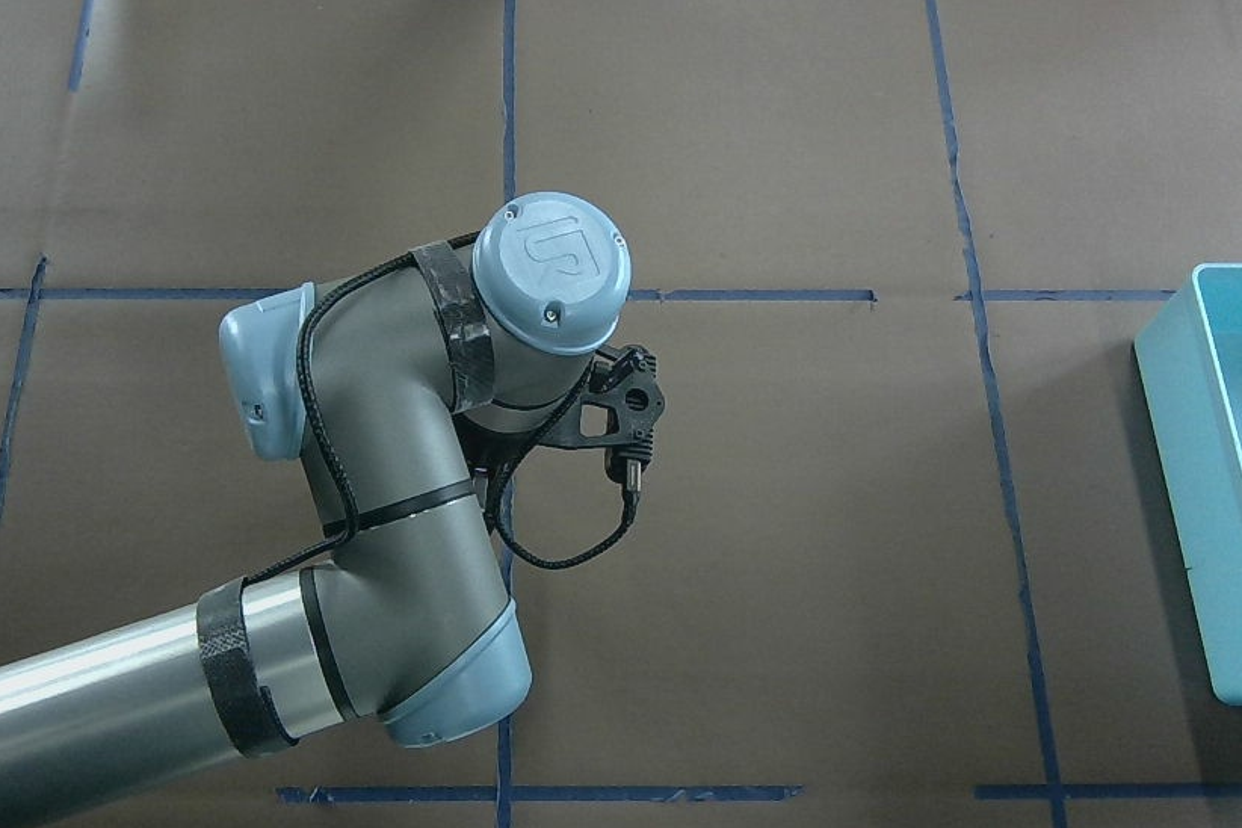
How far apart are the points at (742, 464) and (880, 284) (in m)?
0.206
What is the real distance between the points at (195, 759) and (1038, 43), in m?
0.960
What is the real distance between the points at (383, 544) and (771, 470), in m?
0.452
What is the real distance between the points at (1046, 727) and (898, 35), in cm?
62.9
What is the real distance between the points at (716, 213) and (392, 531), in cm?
55.7
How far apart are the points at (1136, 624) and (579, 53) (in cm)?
67.3
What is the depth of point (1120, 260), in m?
0.915
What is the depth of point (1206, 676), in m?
0.787
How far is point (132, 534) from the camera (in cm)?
82.3
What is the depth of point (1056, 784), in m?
0.762
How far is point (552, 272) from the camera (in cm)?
48.7
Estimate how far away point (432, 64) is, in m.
0.981
